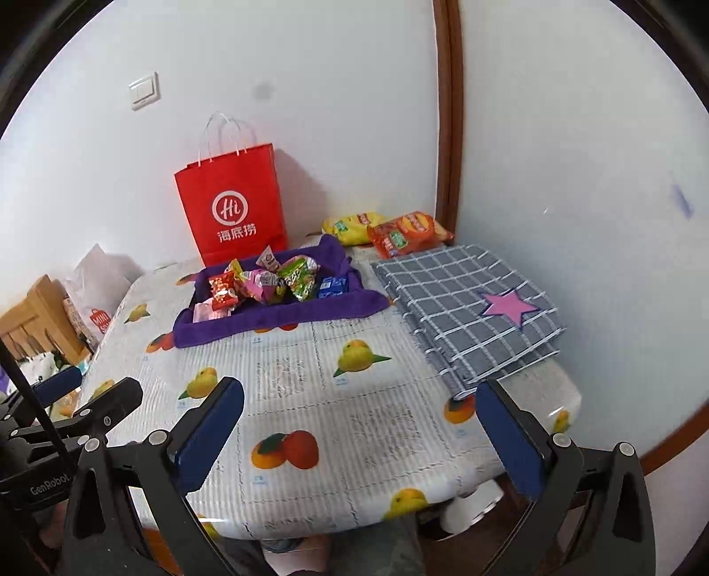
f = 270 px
Measure the purple cloth tray @ (283, 317) to the yellow chip bag @ (350, 223), straight line.
A. 12.9 inches
B. 25.5 inches
Answer:
A
Estimate how far from the lens the red paper bag @ (235, 208) is.
A. 3.7 inches
B. 6.6 inches
C. 21.4 inches
D. 11.9 inches
Answer:
C
Out of the orange chip bag @ (407, 232) and the folded grey checked cloth @ (465, 305), which is closer in?
A. the folded grey checked cloth
B. the orange chip bag
Answer:
A
which is deeper the yellow chip bag @ (350, 223) or the purple cloth tray @ (283, 317)
A. the yellow chip bag
B. the purple cloth tray
Answer:
A
From this vantage point, how far off is point (220, 221)?
A. 5.7 inches
B. 11.1 inches
C. 2.9 inches
D. 21.7 inches
Answer:
D
For this image, determine the depth of point (451, 86).
A. 12.2 inches
B. 20.9 inches
C. 7.2 inches
Answer:
B
